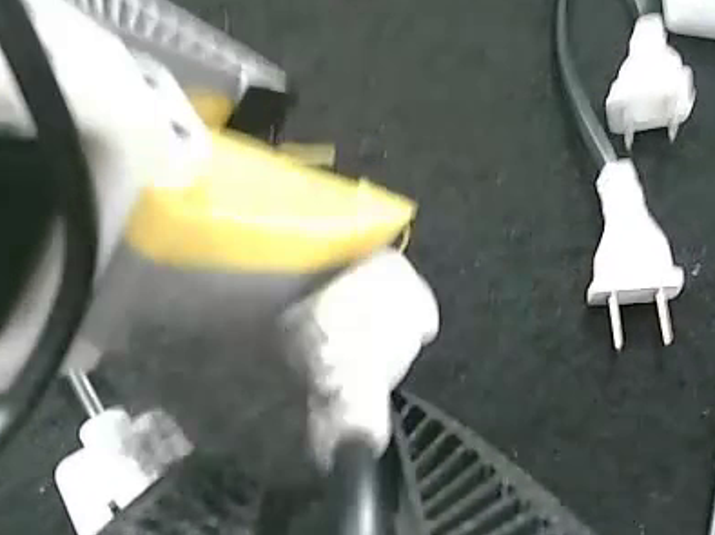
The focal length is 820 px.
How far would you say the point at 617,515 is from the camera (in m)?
0.199

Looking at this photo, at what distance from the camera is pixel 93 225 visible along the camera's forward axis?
3.67 inches

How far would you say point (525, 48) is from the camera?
0.267m

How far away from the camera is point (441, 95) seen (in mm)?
257

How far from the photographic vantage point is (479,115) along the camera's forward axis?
0.254 meters

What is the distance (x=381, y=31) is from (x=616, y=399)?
0.137m

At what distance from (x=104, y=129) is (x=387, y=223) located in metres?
0.062

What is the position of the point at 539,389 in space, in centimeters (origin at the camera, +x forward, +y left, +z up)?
(21.4, -4.8, -3.2)

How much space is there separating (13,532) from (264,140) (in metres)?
0.108

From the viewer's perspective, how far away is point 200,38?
0.157m

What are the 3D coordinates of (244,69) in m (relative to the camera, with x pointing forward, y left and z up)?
(0.159, 0.021, 0.037)

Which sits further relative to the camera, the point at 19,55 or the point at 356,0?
the point at 356,0

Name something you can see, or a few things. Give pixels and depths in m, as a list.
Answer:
- gripped plug [365, 330]: 0.122 m

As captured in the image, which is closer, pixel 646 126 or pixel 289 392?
pixel 289 392

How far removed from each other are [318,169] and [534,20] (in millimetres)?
92

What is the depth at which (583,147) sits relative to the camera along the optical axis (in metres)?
0.250

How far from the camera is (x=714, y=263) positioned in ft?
0.766

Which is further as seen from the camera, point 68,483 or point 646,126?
point 646,126
